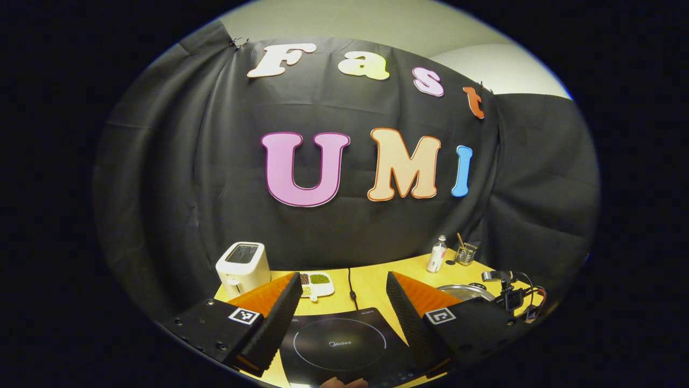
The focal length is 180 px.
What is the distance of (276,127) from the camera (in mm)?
512

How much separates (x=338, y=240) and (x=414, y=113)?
25.97 inches

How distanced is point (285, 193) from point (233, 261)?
30.8 cm

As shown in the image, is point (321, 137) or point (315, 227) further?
point (315, 227)

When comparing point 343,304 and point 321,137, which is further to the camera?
point 321,137

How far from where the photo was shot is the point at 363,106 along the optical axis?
54.6 centimetres

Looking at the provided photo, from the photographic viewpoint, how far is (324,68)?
491 mm

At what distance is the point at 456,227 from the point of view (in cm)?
77.2

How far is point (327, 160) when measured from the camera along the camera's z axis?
1.834 feet

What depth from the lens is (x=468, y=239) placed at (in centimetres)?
85.9

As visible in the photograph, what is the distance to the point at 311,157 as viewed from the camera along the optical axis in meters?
0.556

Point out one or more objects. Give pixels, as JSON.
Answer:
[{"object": "cooktop", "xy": [342, 345]}]

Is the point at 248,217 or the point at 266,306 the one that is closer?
the point at 266,306

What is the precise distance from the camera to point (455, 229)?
772mm

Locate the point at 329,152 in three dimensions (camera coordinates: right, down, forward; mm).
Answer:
(-52, -169, 553)

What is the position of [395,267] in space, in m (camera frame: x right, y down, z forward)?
(0.223, 0.345, 0.671)

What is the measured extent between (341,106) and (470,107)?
785 millimetres

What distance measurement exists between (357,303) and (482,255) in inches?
39.24
